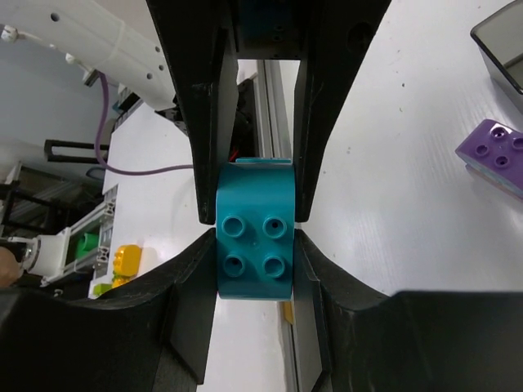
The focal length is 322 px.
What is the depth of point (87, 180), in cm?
269.8
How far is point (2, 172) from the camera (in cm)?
233.3
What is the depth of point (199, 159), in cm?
12.3
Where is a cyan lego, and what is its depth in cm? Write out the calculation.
Position in the image: (255, 245)
Edges: (216, 229), (293, 229)
Span in the image = 293 − 216 = 77 px
True span ≈ 3.1 cm
Distance = focal length × true span ÷ span in the image = 322 × 3.1 ÷ 77 = 13.0 cm
